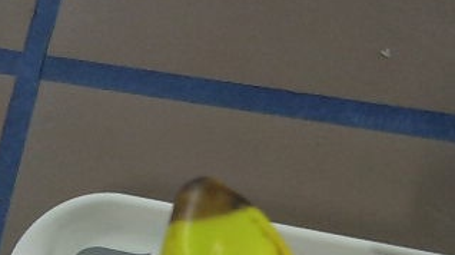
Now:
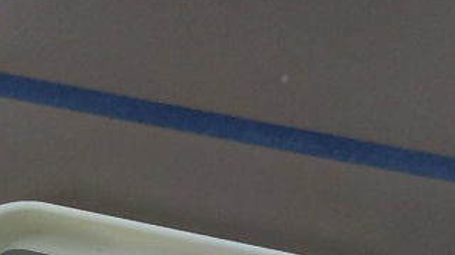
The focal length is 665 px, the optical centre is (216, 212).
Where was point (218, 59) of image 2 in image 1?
[312, 32]
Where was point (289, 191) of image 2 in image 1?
[399, 177]
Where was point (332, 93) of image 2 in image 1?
[446, 64]
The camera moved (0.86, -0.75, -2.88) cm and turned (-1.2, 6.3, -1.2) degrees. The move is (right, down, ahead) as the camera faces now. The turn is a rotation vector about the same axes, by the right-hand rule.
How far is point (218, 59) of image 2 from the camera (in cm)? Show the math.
Same point in image 1: (312, 32)
Lens distortion: small
Without the rotation = (312, 32) rotated by (1.2, -6.3, 1.2) degrees = (242, 20)
Disparity in y = 20 − 59 = -39 px
Pixels from centre = 20 − 212 = -192 px
Depth = (focal length × move down − pixels from centre × move ahead) / disparity = (665 × (-0.75) − (-192) × (-2.88)) / (-39) = (-498.75 − 552.96) / (-39) = -1051.71 / (-39) = 27.0 cm
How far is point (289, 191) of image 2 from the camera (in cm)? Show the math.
Same point in image 1: (399, 177)
Lens distortion: small
Without the rotation = (399, 177) rotated by (1.2, -6.3, 1.2) degrees = (323, 167)
Disparity in x = 323 − 289 = 34 px
Pixels from centre = 323 − 216 = 107 px
Depth = (focal length × move right − pixels from centre × move ahead) / disparity = (665 × 0.86 − 107 × (-2.88)) / 34 = (571.9 − (-308.16)) / 34 = 880.06 / 34 = 25.9 cm
